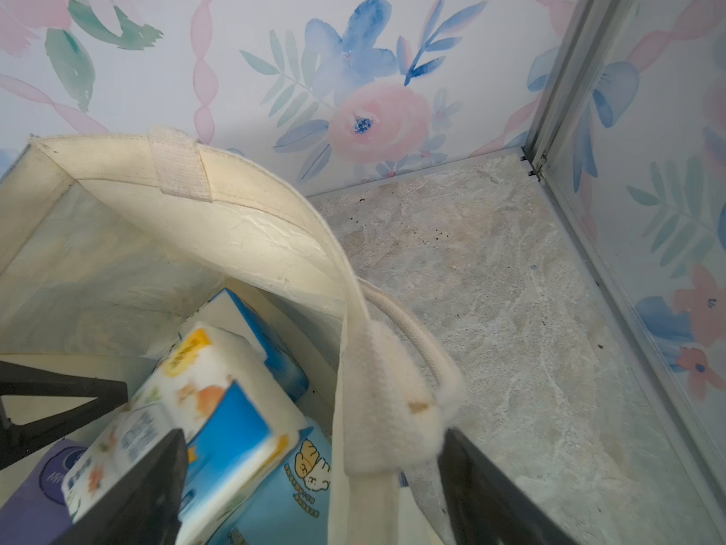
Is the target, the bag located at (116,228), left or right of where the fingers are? Left
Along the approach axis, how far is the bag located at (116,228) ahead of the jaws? 166 mm
